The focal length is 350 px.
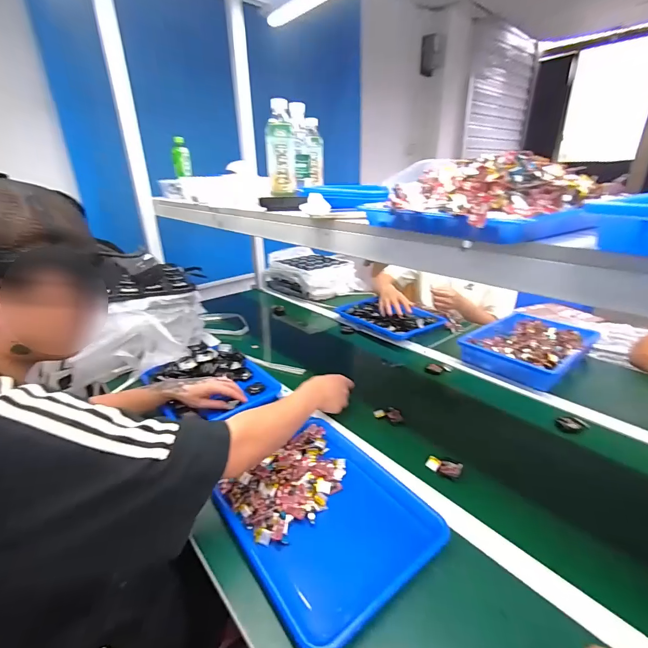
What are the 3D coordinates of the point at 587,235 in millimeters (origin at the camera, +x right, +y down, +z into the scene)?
(254, -85, 343)

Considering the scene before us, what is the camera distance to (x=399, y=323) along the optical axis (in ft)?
3.574

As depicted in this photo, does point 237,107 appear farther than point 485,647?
Yes

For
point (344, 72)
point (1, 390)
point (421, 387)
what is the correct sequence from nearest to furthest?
point (1, 390) < point (421, 387) < point (344, 72)

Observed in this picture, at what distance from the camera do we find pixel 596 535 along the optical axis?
541 millimetres

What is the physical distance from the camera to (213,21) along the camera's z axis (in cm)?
114.3

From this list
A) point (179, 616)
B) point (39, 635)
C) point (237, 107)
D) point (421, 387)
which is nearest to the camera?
point (39, 635)

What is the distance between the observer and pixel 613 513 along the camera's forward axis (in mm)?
527

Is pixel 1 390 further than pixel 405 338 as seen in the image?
No

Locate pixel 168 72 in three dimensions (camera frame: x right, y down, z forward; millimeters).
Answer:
(-498, -804, 1136)

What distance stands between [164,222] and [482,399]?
113.1 cm

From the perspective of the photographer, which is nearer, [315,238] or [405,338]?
[315,238]

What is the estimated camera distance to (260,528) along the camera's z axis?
51.2cm

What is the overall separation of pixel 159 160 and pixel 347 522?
123.8 centimetres

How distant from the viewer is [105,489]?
1.307 feet

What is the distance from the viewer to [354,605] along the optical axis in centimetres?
43.1

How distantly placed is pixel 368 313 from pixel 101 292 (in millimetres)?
814

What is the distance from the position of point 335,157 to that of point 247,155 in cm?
67.5

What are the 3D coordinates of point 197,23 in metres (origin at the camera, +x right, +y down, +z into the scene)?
(-0.401, -0.951, 1.124)

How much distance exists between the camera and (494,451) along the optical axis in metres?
0.703

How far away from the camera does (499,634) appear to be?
0.396 metres

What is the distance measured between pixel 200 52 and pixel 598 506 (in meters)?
1.568

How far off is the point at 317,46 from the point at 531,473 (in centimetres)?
170.0
